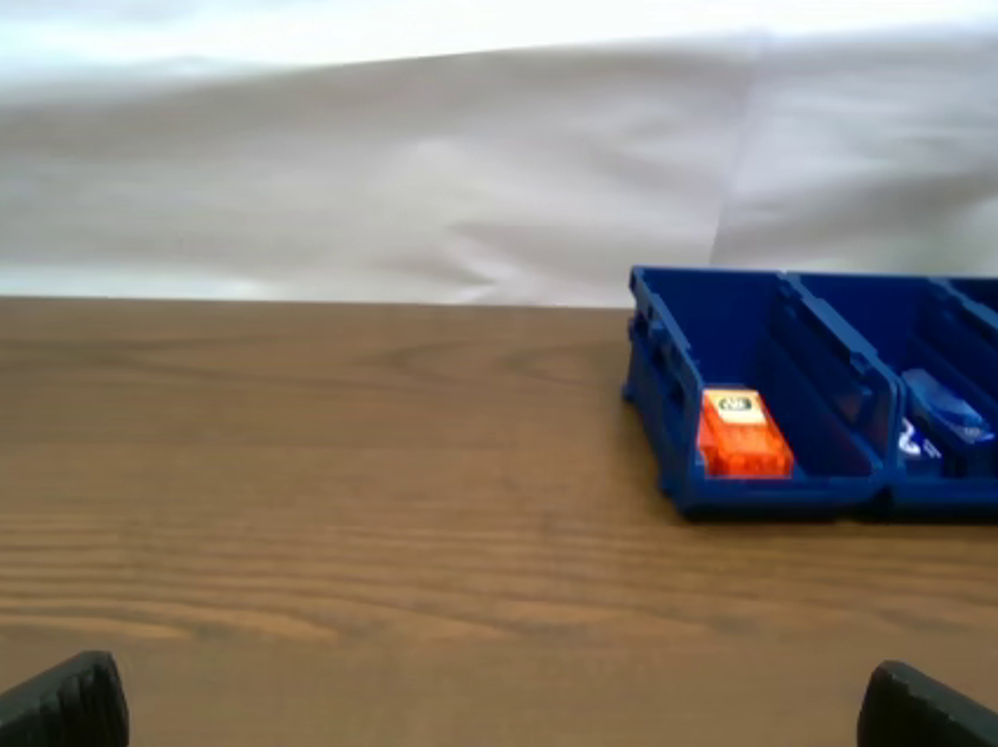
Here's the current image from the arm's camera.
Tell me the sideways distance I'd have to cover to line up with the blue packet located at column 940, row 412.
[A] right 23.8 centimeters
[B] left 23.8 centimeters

[A]

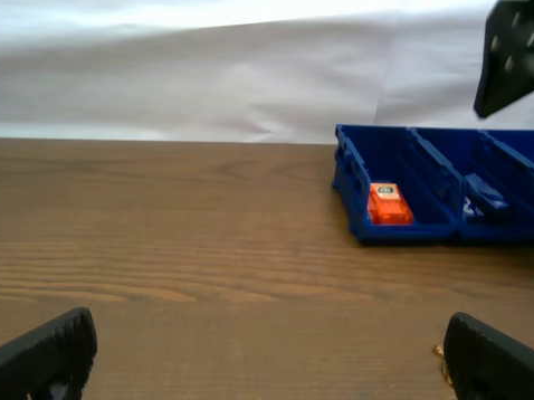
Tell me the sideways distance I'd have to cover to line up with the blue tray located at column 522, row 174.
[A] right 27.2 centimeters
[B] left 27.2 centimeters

[A]

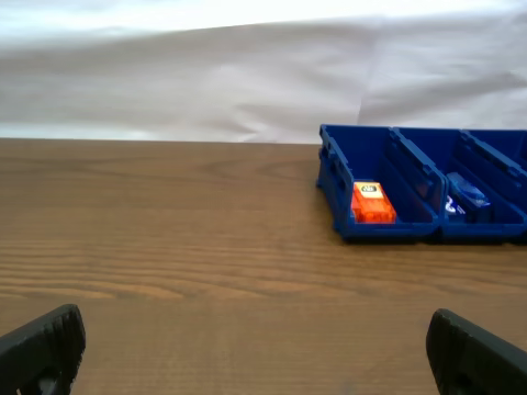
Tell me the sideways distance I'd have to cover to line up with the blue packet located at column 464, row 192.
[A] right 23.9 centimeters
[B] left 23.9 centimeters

[A]

